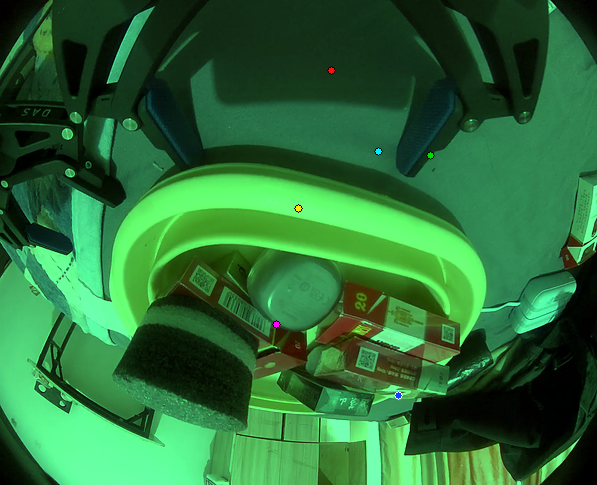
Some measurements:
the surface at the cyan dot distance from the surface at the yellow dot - 5.5 centimeters
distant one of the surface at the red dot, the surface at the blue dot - The surface at the blue dot
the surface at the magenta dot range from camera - 11.2 centimeters
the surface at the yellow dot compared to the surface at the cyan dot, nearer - The surface at the yellow dot
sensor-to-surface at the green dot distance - 8.5 centimeters
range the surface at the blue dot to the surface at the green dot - 14.9 centimeters
